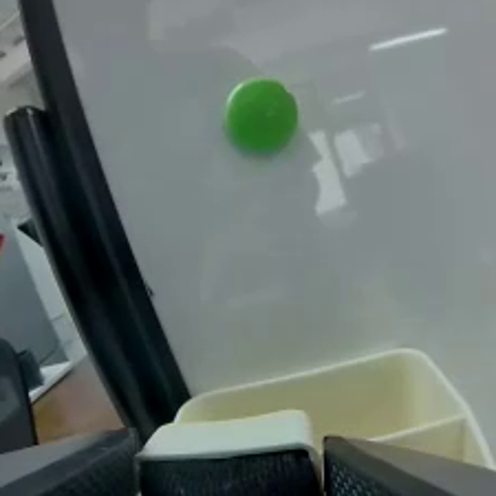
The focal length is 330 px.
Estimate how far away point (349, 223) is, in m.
0.146
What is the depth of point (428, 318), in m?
0.149
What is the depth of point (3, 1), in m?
1.875
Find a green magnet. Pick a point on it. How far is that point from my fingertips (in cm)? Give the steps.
Where the fingertips would meet: pixel (209, 421), depth ≈ 10.7 cm
Green magnet: pixel (261, 113), depth ≈ 13.9 cm
Forward = object depth - fingertip depth = 13.9 - 10.7 = 3.2 cm
Right of the fingertips ≈ 2.1 cm
Down from the fingertips ≈ -11.9 cm
Distance = √(forward² + right² + down²) = √(3.2² + 2.1² + (-11.9)²) = 12.5 cm
